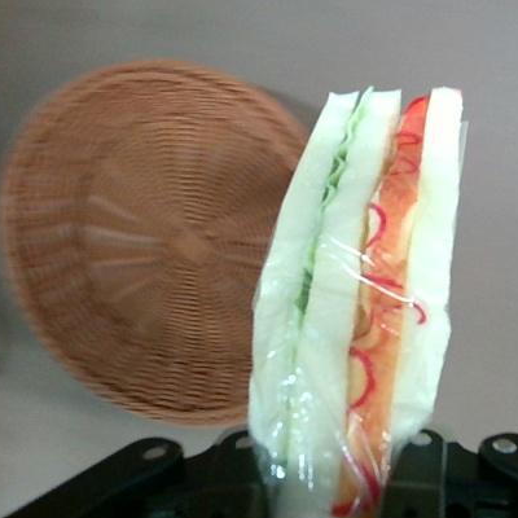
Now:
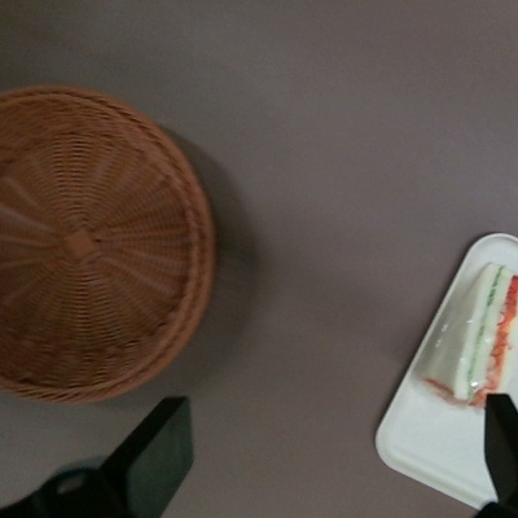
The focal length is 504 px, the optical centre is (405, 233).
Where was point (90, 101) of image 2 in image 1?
[150, 73]
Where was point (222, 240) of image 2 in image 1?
hidden
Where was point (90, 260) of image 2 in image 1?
[209, 262]
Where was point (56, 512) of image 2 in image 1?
on the gripper
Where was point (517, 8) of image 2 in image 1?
out of view
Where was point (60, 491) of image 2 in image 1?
on the gripper
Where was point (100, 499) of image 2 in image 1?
on the gripper
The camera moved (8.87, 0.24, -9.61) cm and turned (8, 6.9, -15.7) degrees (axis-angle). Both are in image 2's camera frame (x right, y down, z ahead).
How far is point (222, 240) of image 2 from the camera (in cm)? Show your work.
Same point in image 1: hidden, so can't triangulate
Depth by eye: about 50.2 cm
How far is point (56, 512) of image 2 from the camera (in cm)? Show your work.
Same point in image 1: it moves with the camera, so can't triangulate
Depth by eye: about 9.1 cm
